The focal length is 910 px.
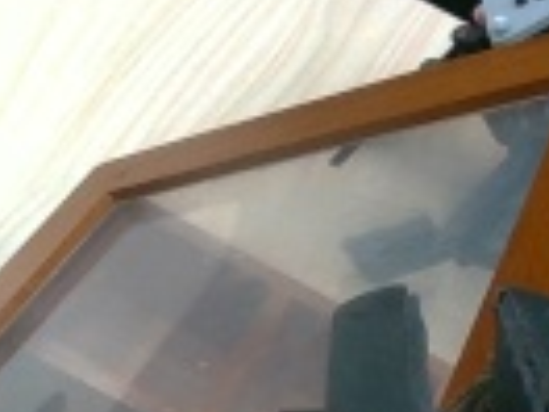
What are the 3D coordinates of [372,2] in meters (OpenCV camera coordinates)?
(0.057, -0.114, 0.524)

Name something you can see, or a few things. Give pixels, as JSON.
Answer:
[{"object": "glass pane", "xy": [172, 326]}]

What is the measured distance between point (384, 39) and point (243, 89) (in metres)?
0.100

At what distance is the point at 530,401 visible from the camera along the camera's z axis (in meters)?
0.082

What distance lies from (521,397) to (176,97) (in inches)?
14.19

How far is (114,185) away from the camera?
0.330 m

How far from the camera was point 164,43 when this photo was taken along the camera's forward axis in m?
0.455

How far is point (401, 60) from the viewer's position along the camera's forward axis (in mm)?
497

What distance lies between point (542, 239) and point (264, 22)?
0.338 metres

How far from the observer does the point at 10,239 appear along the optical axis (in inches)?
14.09

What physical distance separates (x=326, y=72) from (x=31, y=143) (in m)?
0.157

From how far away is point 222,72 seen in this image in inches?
17.83

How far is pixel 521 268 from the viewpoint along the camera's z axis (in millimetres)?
166

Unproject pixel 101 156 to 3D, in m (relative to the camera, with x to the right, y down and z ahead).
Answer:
(-0.072, -0.020, 0.399)

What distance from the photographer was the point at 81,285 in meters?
0.291
